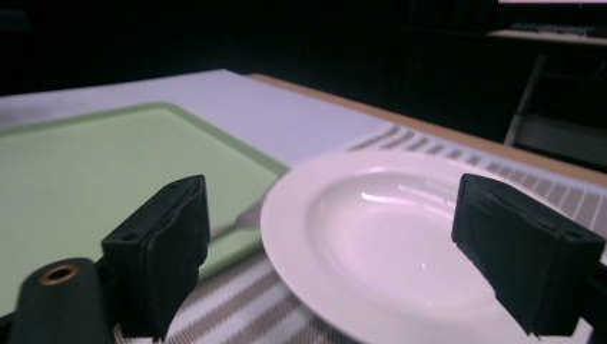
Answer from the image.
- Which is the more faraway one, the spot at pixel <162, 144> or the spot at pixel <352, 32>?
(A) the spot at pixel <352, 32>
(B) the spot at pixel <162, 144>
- A
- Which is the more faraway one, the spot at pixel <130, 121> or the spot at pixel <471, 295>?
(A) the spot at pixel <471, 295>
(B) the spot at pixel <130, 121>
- B
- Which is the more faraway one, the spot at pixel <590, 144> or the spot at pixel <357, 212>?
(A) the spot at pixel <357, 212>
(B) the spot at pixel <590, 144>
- B
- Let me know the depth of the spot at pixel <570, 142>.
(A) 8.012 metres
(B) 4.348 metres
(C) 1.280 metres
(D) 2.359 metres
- C
